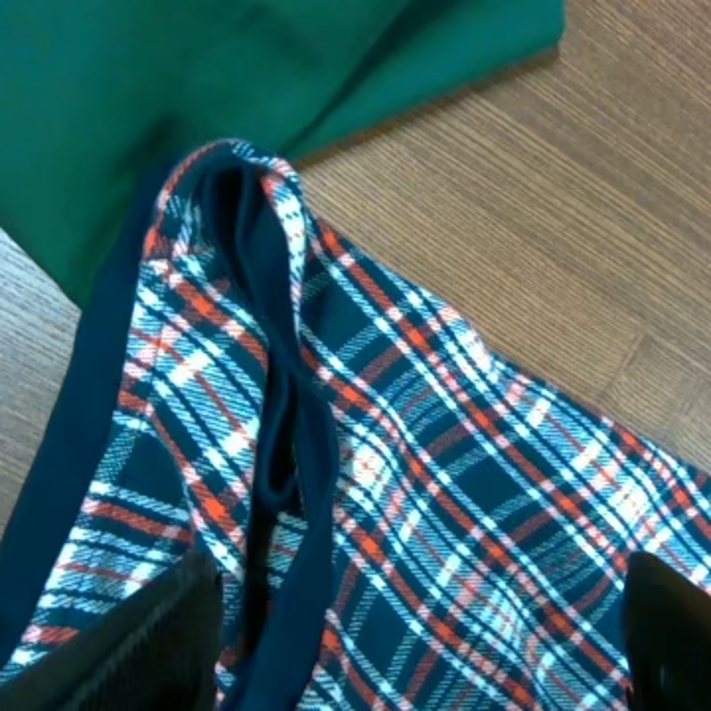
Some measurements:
Are the fingertips left or right of the green garment at pixel x=52, y=91 from this viewpoint?
[A] left [B] right

B

Need to move the gripper toward the plaid at pixel x=502, y=496 — which way sideways should it go?
[A] left [B] right

B

Which way in the image should the gripper move, vertically, to close in on the green garment at pixel x=52, y=91? Choose up or down.
[A] down [B] up

B

On screen, must the green garment at pixel x=52, y=91 move down or up to reach the plaid at pixel x=502, y=496?
[A] up [B] down

B

With a forward move of 6 cm, do the fingertips end up beyond where they'd be level with the green garment at pixel x=52, y=91?
[A] No [B] Yes

A

